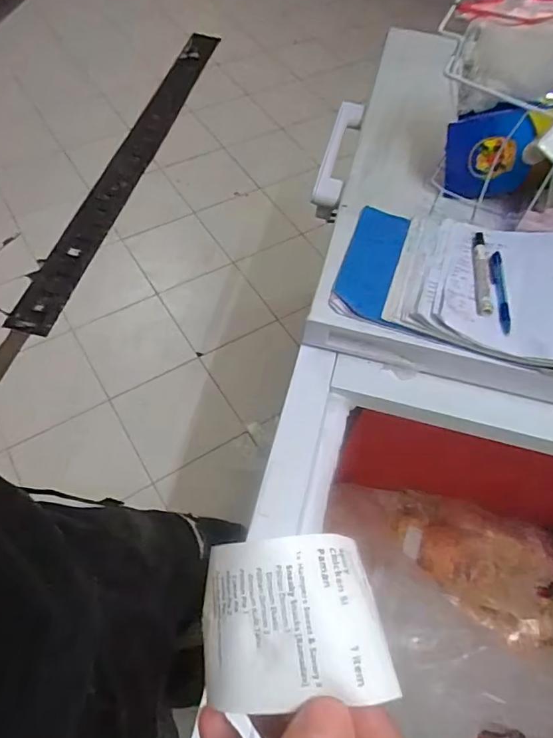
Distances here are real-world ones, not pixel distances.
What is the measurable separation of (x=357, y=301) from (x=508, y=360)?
199mm

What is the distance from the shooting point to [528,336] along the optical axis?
2.029 feet

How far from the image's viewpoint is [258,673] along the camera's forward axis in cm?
17.7

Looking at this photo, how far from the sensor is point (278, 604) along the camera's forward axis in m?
0.180

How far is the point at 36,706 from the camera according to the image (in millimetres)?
264

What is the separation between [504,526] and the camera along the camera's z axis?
1.020 meters

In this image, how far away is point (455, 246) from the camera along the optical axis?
70.4cm

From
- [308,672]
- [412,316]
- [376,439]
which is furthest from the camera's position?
[376,439]

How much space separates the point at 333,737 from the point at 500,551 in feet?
2.940

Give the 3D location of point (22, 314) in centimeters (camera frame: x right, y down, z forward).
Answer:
(-81.6, -17.4, 161.1)

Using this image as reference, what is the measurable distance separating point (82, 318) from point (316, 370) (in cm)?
117.3

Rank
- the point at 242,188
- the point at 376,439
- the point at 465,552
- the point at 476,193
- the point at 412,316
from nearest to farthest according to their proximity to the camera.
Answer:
the point at 412,316 < the point at 476,193 < the point at 465,552 < the point at 376,439 < the point at 242,188

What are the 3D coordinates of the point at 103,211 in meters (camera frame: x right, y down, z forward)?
(-0.680, -0.620, 1.966)

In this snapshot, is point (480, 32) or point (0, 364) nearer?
point (480, 32)

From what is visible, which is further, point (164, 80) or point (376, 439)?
point (164, 80)

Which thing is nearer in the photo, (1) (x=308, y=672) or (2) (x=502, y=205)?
(1) (x=308, y=672)

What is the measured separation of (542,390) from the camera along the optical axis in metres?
0.652

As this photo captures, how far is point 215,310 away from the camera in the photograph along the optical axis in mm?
1679

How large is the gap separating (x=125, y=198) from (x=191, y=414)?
3.188 feet

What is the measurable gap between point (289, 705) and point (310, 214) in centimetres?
182.5

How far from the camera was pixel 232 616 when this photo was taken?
187mm

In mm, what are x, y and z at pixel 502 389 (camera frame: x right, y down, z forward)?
(298, 28, 664)

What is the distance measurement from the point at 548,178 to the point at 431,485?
30.07 inches
